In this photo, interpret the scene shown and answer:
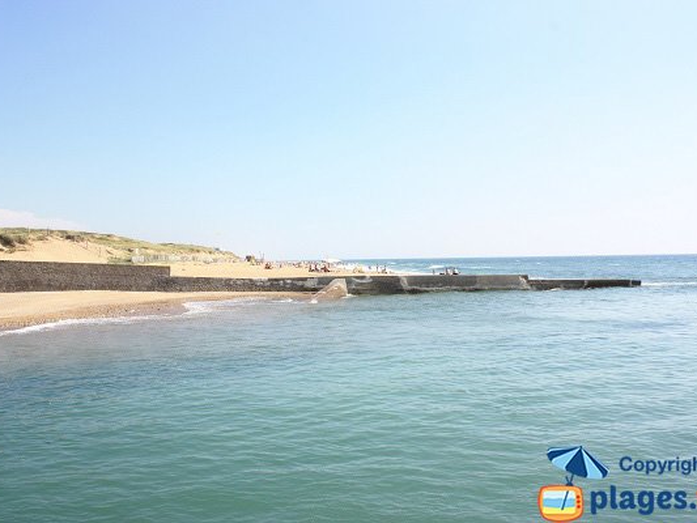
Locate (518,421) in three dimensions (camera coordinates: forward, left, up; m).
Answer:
(8.99, -2.76, -2.60)

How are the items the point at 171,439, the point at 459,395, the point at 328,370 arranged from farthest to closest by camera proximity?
the point at 328,370 → the point at 459,395 → the point at 171,439

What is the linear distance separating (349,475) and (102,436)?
4237 mm

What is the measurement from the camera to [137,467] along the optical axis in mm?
7198

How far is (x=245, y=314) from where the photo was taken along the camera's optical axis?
2702 centimetres

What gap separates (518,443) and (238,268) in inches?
1859

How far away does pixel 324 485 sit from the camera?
6541mm

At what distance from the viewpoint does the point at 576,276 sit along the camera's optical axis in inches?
2958

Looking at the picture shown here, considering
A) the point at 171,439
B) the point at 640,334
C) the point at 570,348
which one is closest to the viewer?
the point at 171,439

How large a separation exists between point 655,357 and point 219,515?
13.3 metres

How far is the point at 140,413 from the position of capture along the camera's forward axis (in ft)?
31.9

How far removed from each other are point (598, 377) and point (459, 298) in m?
25.3

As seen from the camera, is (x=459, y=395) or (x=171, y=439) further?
(x=459, y=395)

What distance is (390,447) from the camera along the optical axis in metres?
7.82

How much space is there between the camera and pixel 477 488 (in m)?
6.47

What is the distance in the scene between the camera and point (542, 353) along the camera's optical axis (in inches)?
620

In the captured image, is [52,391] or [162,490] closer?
[162,490]

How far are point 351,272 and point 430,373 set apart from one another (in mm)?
42544

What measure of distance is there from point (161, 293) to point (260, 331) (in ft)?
56.9

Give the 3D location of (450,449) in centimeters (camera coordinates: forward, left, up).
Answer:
(776, -143, -264)

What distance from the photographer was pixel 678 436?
8.29m

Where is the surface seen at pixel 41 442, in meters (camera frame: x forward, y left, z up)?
(8.21, 4.67, -2.75)
